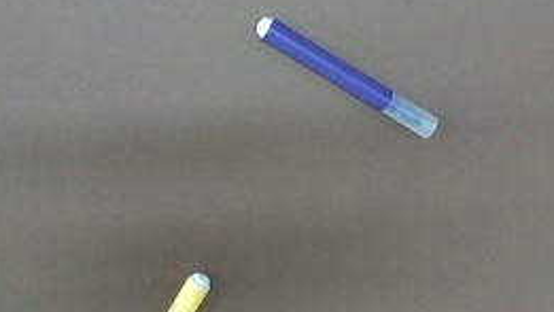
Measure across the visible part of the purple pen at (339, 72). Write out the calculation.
Real size ≈ 13.4 cm
Opposite edges: (258, 23), (434, 130)
Apparent size = √((434 - 258)² + (130 - 23)²) = 206 px
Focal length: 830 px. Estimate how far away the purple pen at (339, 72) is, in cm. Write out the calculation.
Depth = focal length × real size / apparent size = 830 × 13.4 / 206 = 54.0 cm
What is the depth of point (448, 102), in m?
0.538
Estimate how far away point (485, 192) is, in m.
0.549
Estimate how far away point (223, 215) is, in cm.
54.4
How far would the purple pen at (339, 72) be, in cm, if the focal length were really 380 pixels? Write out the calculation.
Depth = focal length × real size / apparent size = 380 × 13.4 / 206 = 24.7 cm
